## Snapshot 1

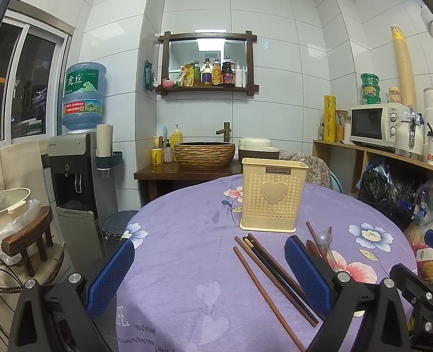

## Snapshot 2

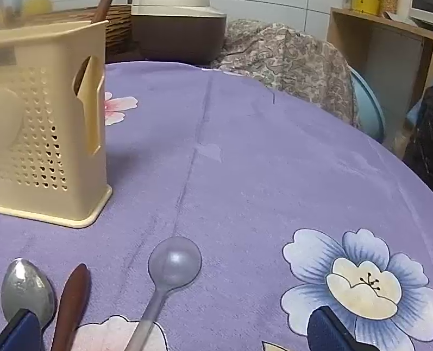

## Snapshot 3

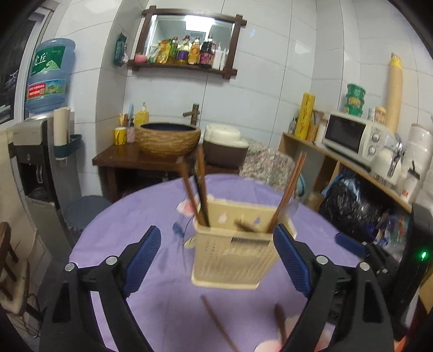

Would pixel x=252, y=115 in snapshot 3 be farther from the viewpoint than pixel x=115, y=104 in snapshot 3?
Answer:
Yep
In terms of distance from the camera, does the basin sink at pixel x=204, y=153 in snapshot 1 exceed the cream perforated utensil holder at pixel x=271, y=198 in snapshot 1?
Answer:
Yep
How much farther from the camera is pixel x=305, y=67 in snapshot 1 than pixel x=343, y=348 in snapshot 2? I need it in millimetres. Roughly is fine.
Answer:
1206 mm
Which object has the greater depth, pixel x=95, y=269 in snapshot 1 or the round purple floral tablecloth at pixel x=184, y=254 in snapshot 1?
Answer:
The round purple floral tablecloth at pixel x=184, y=254 in snapshot 1
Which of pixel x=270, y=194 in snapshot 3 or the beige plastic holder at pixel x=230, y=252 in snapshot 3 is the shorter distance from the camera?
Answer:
The beige plastic holder at pixel x=230, y=252 in snapshot 3
